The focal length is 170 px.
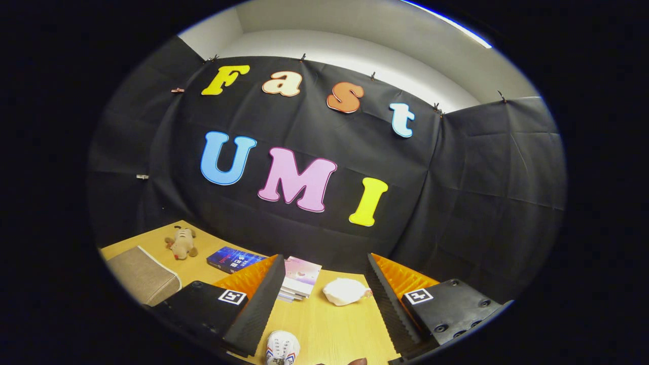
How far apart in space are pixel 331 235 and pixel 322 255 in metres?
0.150

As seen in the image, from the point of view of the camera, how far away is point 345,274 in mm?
765

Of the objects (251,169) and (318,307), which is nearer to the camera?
(318,307)

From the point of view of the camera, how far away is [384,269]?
110 millimetres

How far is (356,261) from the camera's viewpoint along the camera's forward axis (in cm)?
91.4

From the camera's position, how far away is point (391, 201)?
91.8 cm

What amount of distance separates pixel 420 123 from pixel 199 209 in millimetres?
1565

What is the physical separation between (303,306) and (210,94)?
1.465 m

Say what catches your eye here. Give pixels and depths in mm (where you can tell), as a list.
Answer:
- blue book [233,259]: 561 mm
- white shoe [282,348]
- small plush toy [182,243]
- beige fabric box [144,276]
- light wooden counter [330,330]

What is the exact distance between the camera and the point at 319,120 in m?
0.829

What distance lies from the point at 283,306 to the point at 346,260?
548mm

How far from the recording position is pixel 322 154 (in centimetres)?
84.5

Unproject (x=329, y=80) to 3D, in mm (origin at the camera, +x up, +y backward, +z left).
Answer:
(769, -819, -4)

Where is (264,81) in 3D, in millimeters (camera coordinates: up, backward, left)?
(771, -775, 406)

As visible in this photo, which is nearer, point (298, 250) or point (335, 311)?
point (335, 311)

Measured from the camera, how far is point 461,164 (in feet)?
2.516

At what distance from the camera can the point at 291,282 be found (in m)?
0.490
